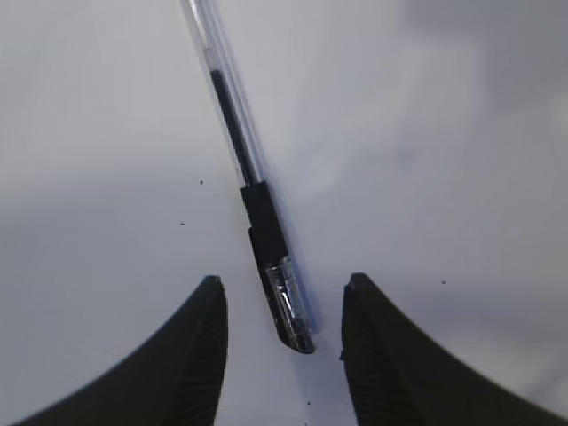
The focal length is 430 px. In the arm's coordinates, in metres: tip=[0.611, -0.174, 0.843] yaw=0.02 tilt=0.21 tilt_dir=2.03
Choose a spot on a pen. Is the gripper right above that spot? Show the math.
Pen: at (272, 257)
Where the gripper would land: (290, 233)
Offset right in the picture ~ -0.006 m
Offset up in the picture ~ -0.007 m
Picture right, in the arm's axes = (cos(yaw), sin(yaw)) = (cos(0.02), sin(0.02)) = (1.000, 0.020)
Picture up, in the arm's axes = (-sin(yaw), cos(yaw)) = (-0.020, 1.000)
Move = offset right * picture right + offset up * picture up = -0.006 * (1.000, 0.020) + (-0.007) * (-0.020, 1.000) = (-0.006, -0.007) m
Goal = tip + move = (0.611, -0.174) + (-0.006, -0.007) = (0.605, -0.181) m
Distance to move = sqrt((-0.006)**2 + (-0.007)**2) = 0.009 m
Lined up (within 0.02 m)? 0.009 < 0.02, so yes
